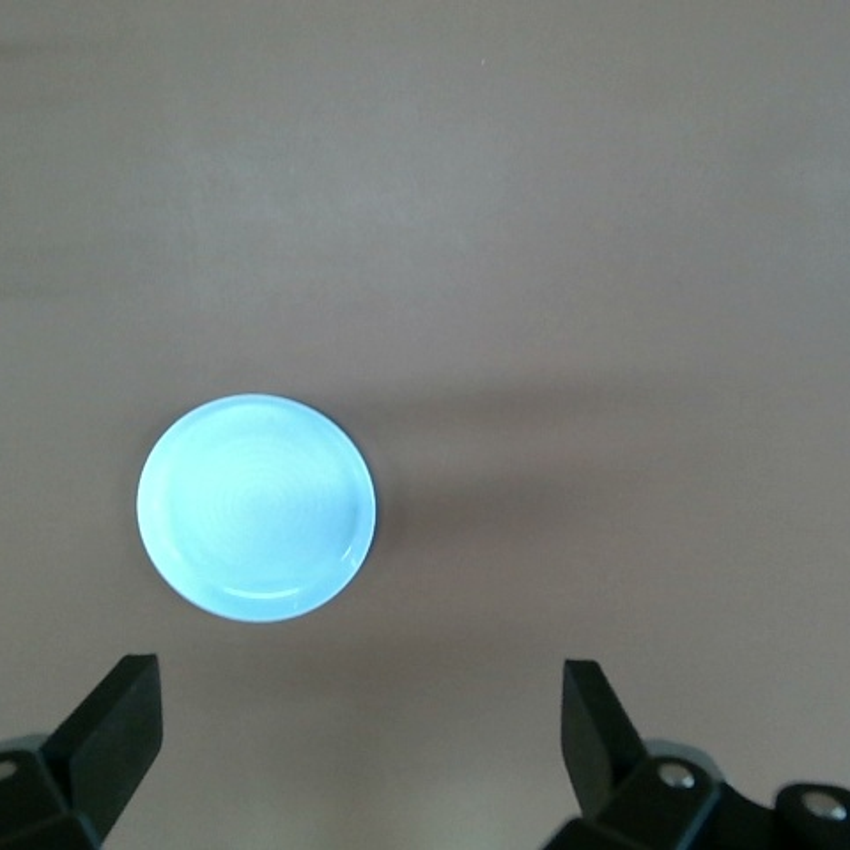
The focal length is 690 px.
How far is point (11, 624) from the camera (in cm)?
56.4
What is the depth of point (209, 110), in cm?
49.6
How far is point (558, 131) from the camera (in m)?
0.510
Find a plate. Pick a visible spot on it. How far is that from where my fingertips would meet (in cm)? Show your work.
Where the fingertips would meet: at (368, 677), depth: about 16.4 cm
Plate: at (257, 503), depth: about 55.0 cm
Ahead = object depth - fingertip depth = 55.0 - 16.4 = 38.6 cm
Right of the fingertips: about -11.4 cm
Down from the fingertips: about 0.1 cm
Distance = sqrt(ahead^2 + right^2 + down^2) = sqrt(38.6^2 + (-11.4)^2 + 0.1^2) = 40.2 cm
